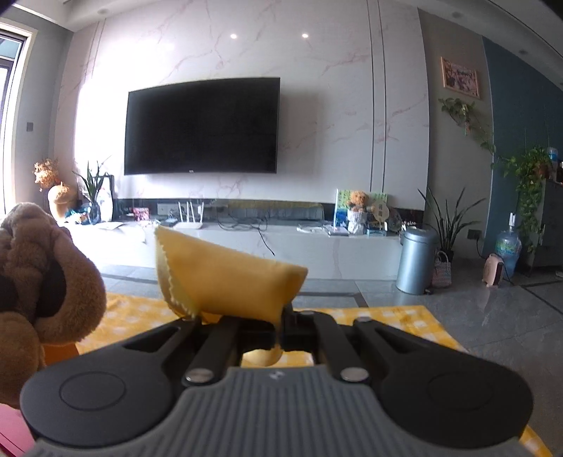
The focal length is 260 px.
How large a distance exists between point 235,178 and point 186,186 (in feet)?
1.272

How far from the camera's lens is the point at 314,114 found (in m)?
1.728

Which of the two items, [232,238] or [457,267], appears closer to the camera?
[232,238]

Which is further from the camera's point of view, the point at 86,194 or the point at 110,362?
the point at 86,194

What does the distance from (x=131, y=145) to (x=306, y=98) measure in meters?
1.362

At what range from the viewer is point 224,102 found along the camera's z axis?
162.2 cm

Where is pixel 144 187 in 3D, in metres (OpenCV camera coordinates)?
(-1.070, -0.397, 1.897)

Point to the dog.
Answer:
(42, 281)

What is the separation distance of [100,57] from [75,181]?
122.1 cm

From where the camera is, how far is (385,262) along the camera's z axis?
171.4 cm

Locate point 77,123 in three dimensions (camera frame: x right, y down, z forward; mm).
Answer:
(-1861, -1057, 1751)

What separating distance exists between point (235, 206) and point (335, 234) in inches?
29.67

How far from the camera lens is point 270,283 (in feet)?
0.316

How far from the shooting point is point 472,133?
1.675 meters

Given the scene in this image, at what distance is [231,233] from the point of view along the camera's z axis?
1701 millimetres

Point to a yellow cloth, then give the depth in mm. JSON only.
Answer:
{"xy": [225, 278], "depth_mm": 93}

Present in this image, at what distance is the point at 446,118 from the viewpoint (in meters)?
1.684

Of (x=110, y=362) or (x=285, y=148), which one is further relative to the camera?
(x=285, y=148)

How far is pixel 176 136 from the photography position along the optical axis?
5.554 ft
